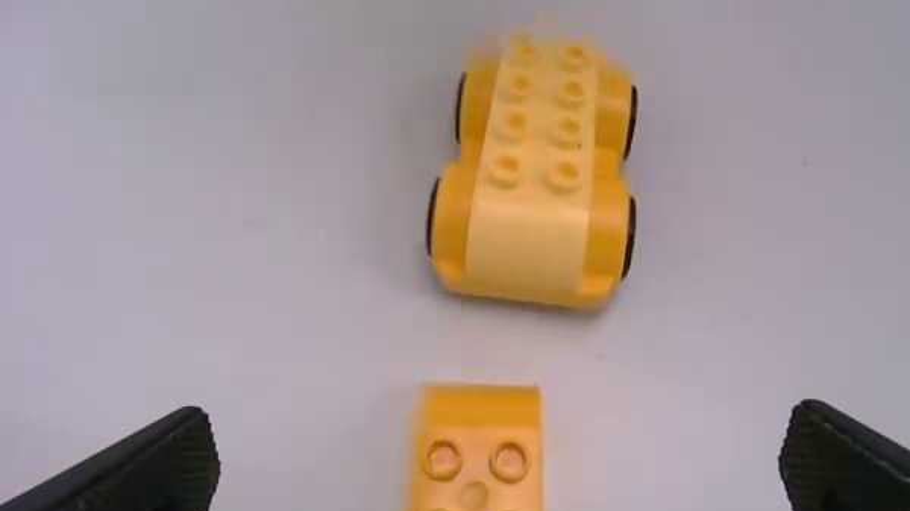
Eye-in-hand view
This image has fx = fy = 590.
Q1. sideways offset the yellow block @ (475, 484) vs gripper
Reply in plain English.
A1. For the fingers to line up with the yellow block @ (475, 484), the hand should shift 6 mm left.

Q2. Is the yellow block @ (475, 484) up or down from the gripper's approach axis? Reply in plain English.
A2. In the gripper frame, the vertical direction toward the yellow block @ (475, 484) is down.

